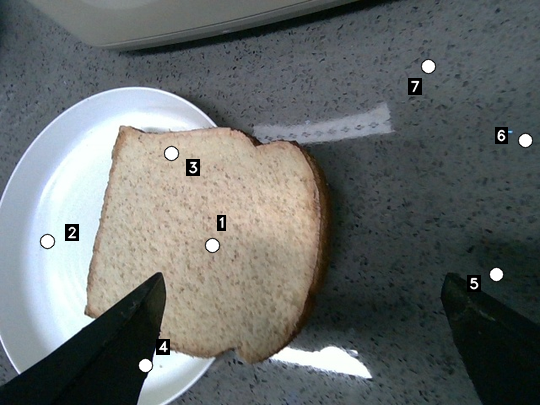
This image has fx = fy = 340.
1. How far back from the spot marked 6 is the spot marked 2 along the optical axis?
0.078 metres
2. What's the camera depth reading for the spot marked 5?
0.140 metres
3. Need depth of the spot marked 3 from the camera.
0.169 metres
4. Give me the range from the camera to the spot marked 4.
0.088 metres
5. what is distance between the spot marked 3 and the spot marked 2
0.123 metres
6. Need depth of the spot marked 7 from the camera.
0.163 metres
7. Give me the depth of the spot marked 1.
0.150 metres
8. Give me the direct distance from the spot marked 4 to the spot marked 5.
0.139 metres
